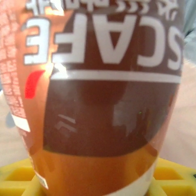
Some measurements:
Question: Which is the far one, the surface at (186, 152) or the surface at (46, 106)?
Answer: The surface at (186, 152) sits farther back.

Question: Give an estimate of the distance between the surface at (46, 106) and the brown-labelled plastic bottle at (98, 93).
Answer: Somewhere around 0.6 inches.

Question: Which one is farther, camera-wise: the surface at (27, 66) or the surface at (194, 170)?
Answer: It's the surface at (194, 170).

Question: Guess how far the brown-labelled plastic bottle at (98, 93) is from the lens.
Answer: 1.7 inches.

